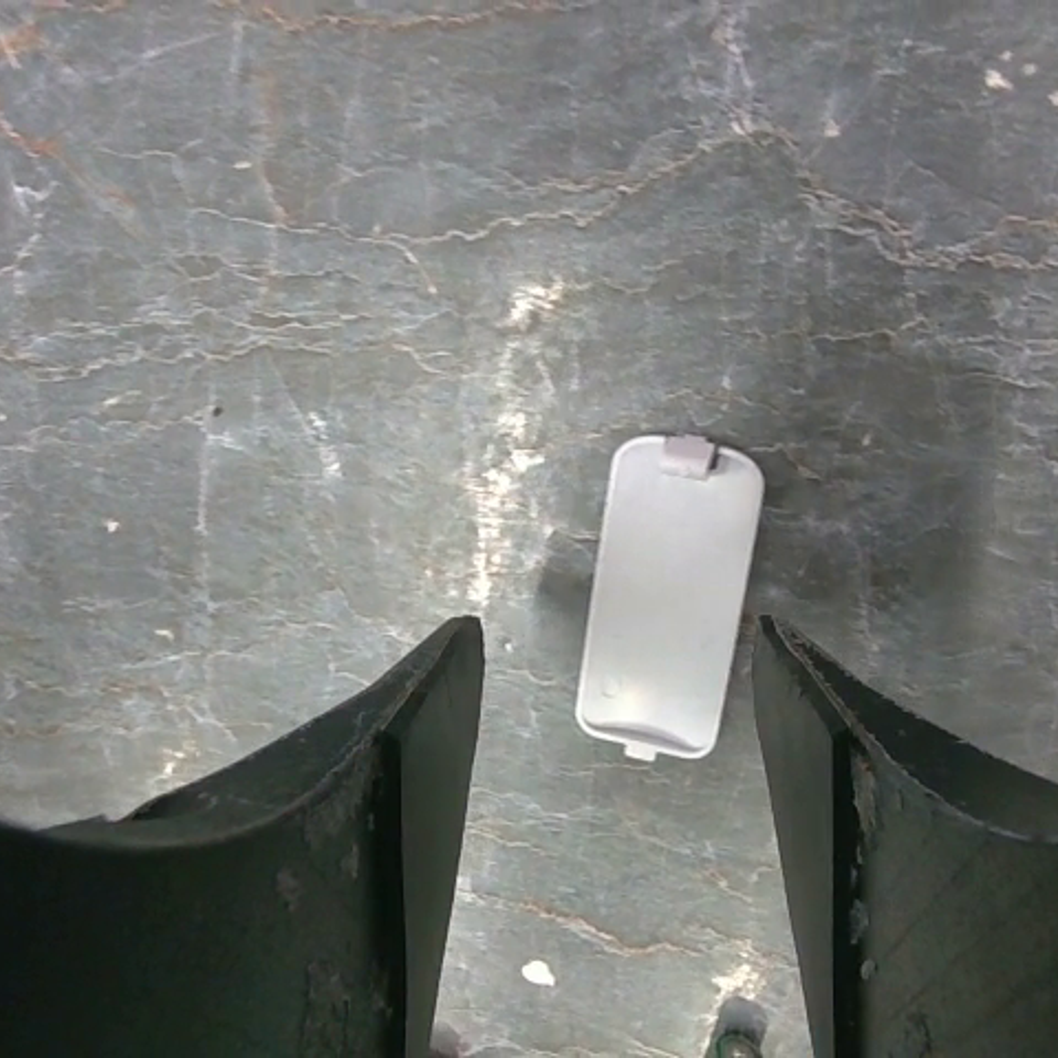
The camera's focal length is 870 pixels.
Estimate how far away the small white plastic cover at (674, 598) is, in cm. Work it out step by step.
Real size ≈ 2.8 cm
Opposite edges: (592, 586), (741, 609)
Size in pixels = √((741 - 592)² + (609 - 586)²) = 151 px
Distance from the camera = focal length · real size / size in pixels = 870 · 2.8 / 151 = 16.1 cm
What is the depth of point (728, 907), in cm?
17.5
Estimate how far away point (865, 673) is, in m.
0.158
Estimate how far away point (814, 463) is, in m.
0.151
